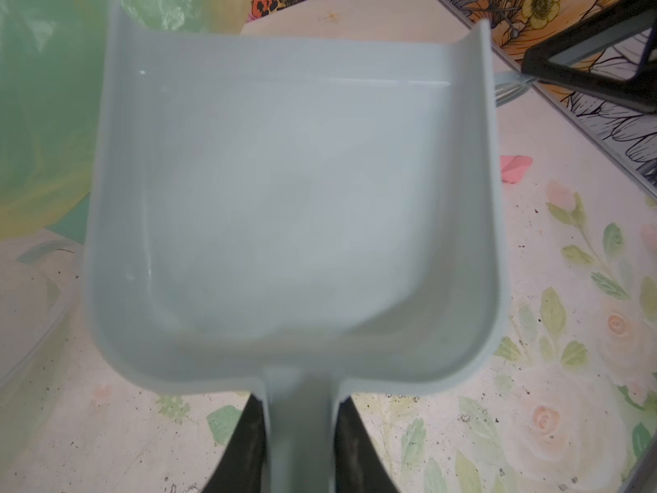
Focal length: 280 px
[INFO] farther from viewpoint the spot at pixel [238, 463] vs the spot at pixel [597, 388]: The spot at pixel [597, 388].
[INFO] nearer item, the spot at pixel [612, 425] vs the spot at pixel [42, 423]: The spot at pixel [42, 423].
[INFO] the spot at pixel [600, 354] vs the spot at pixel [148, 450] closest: The spot at pixel [148, 450].
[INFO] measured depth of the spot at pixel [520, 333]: 34.3cm.
